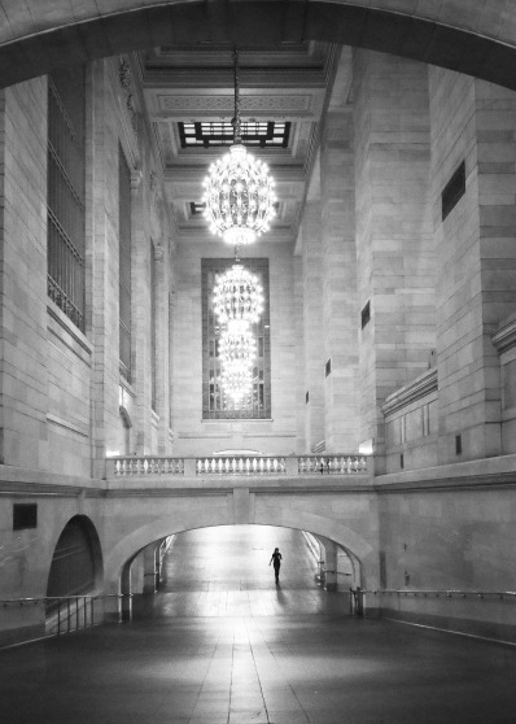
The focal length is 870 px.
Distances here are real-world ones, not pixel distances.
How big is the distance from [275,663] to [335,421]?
1821cm

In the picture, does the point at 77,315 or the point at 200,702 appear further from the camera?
the point at 77,315

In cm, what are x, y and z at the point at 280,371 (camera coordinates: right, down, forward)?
(120, 52, 4607)

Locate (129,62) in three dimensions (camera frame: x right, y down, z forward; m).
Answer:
(-3.84, -8.87, 25.95)

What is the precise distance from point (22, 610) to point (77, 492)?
4.59 m

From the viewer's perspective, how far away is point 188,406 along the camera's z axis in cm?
4582

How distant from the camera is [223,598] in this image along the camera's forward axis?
22166mm

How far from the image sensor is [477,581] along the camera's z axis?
13.1 m

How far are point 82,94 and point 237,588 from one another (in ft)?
44.9

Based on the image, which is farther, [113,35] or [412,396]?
[412,396]

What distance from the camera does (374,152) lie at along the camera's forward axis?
21.4 m

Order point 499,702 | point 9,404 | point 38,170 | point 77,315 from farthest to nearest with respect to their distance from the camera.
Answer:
point 77,315 → point 38,170 → point 9,404 → point 499,702

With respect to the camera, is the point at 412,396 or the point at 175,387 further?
the point at 175,387

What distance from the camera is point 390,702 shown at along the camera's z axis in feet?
23.3

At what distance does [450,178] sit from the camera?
595 inches

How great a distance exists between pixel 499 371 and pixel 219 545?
81.1ft

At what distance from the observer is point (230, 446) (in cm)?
4571

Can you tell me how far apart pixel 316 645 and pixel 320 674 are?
3353 mm

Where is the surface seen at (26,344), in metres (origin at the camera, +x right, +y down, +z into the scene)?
(-3.81, -0.29, 14.20)

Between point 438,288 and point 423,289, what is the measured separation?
5779mm

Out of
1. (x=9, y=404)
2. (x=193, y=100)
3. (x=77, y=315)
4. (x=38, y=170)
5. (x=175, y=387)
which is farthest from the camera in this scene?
(x=175, y=387)

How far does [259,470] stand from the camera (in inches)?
834

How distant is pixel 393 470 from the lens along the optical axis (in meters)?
20.1
